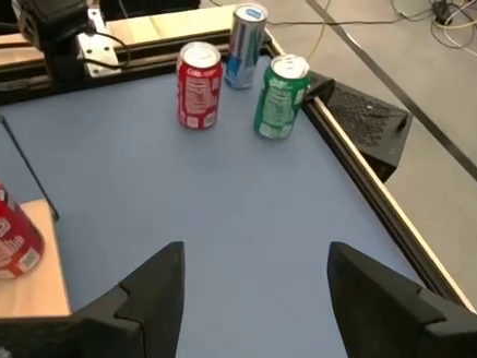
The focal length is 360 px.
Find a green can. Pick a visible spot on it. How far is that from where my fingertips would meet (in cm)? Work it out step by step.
Where the fingertips would meet: pixel (261, 258), depth ≈ 10.9 cm
Green can: pixel (286, 80), depth ≈ 48.7 cm
Forward = object depth - fingertip depth = 48.7 - 10.9 = 37.8 cm
Right of the fingertips ≈ 7.1 cm
Down from the fingertips ≈ -18.1 cm
Straight-line distance = √(forward² + right² + down²) = √(37.8² + 7.1² + (-18.1)²) = 42.5 cm
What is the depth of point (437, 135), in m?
1.847
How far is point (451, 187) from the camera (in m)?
1.656
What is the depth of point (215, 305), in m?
0.426
